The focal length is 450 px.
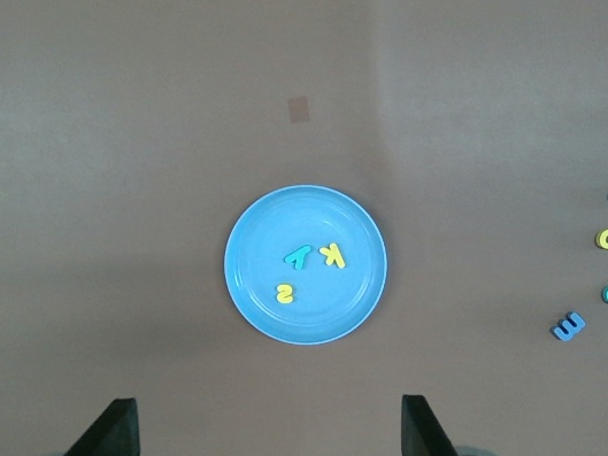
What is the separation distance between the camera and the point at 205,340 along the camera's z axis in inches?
22.70

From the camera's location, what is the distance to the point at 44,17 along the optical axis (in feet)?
1.762

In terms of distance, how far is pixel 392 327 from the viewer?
573 millimetres

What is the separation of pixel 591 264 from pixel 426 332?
22.4 centimetres

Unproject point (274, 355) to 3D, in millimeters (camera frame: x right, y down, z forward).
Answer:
(-39, 167, 578)

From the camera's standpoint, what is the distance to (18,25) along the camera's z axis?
53.8 cm

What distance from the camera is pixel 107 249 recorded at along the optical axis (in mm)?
565

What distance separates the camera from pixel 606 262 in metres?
0.563

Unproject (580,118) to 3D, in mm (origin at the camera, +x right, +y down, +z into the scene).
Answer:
(338, -133, 545)

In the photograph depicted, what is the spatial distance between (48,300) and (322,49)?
0.472 m

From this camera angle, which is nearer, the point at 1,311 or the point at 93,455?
the point at 93,455

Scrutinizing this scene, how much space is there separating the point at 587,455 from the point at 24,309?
0.773 meters

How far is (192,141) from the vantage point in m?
0.551

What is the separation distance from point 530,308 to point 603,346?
11.1 centimetres

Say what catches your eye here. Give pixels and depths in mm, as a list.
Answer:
- blue plate (256, 232): 551 mm

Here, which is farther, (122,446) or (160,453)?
(160,453)

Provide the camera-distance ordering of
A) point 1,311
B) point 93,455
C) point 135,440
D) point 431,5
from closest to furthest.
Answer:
point 93,455
point 135,440
point 431,5
point 1,311

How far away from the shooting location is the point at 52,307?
1.882 ft
